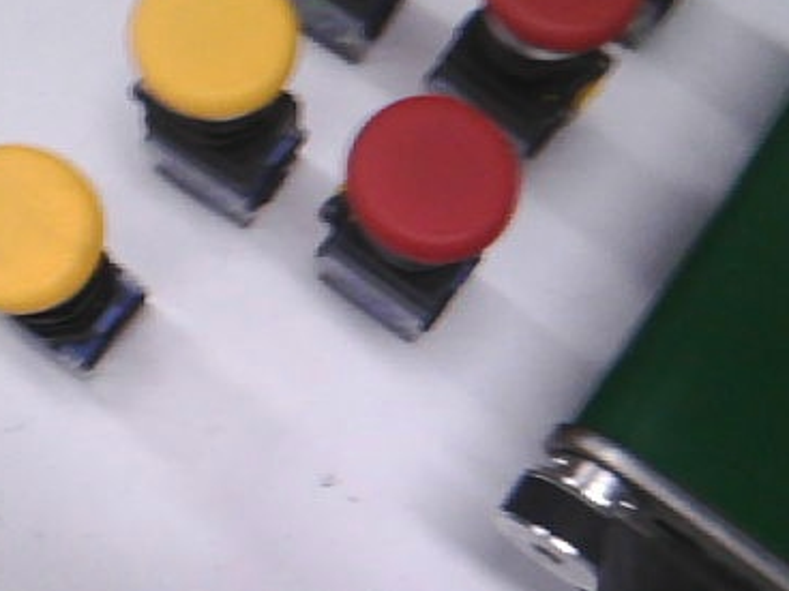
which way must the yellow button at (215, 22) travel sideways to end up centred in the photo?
Right.
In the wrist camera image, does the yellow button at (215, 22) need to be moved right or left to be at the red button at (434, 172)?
Right.
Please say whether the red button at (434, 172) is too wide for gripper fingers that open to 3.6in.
No.
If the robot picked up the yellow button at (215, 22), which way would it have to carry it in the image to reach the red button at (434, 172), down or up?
Down.
